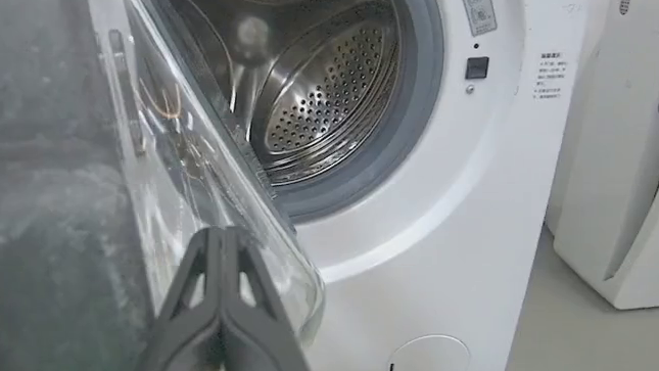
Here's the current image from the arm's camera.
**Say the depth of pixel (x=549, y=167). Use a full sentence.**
The z-distance from the camera to pixel (x=549, y=167) is 594 millimetres.

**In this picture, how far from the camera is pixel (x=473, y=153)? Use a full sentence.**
Pixel (x=473, y=153) lies at roughly 591 millimetres from the camera.

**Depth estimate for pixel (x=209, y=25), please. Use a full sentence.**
Pixel (x=209, y=25) appears at a camera distance of 827 millimetres.

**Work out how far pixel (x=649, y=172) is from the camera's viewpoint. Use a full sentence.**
Pixel (x=649, y=172) sits 874 millimetres from the camera.

